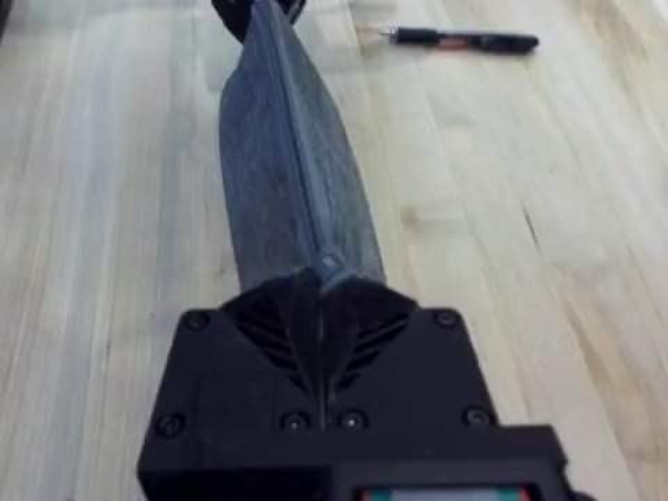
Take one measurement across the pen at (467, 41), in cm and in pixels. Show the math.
Real span ≈ 13.3 cm
Edges: (387, 37), (537, 45)
Span in the image = sqrt((537 - 387)^2 + (45 - 37)^2) = 150 px
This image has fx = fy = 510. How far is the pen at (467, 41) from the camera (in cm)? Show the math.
Distance from the camera = focal length * real span / span in the image = 510 * 13.3 / 150 = 45.2 cm
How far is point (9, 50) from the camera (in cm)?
39.4
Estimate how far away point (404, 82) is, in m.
0.42
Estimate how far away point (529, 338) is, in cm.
30.7
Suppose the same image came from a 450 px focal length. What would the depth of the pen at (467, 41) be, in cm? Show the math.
Distance from the camera = focal length * real span / span in the image = 450 * 13.3 / 150 = 39.9 cm
